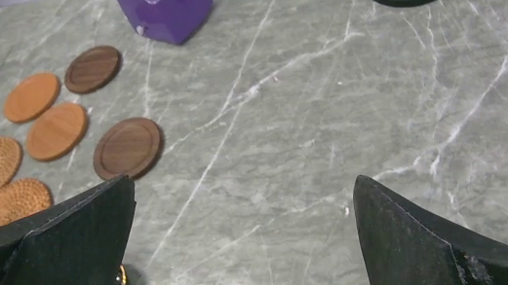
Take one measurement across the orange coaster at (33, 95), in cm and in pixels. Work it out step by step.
Actual span ≈ 9.0 cm
Edge pixels: (8, 118), (56, 76)
Span in pixels = √((56 - 8)² + (118 - 76)²) = 64 px
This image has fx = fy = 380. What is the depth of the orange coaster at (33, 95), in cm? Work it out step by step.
Distance = focal length · actual span / span in pixels = 380 · 9.0 / 64 = 53.4 cm
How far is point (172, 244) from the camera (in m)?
0.38
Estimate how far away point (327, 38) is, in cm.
47.6
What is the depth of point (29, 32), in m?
0.67
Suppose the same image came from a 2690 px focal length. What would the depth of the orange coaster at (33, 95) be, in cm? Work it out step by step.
Distance = focal length · actual span / span in pixels = 2690 · 9.0 / 64 = 378.3 cm
